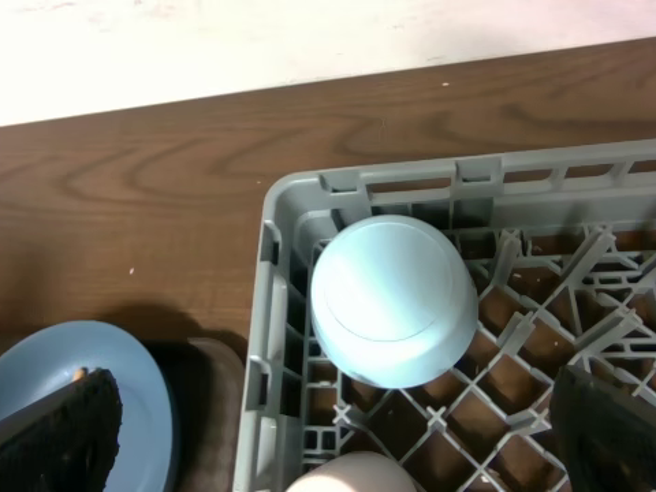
The light blue bowl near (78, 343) lies roughly 14.3 in from the fingertips.
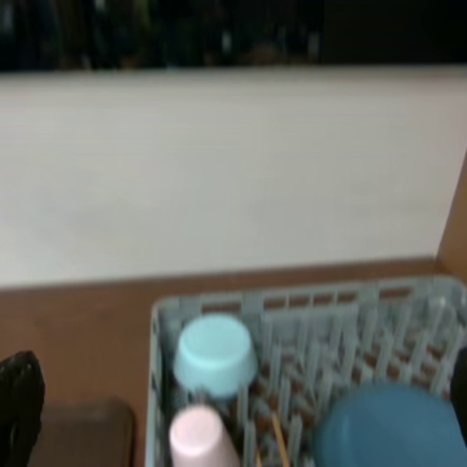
The pink cup lies roughly 15.2 in from the fingertips.
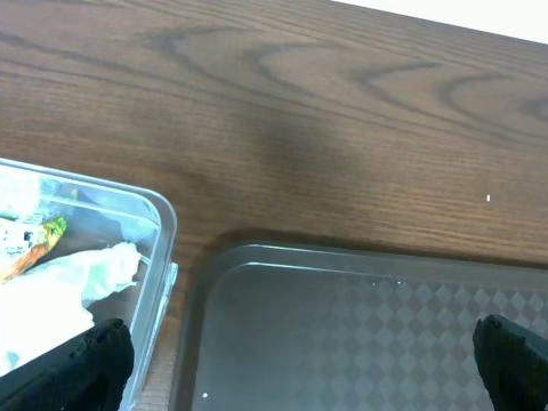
The white tissue lies roughly 8.3 in from the fingertips.
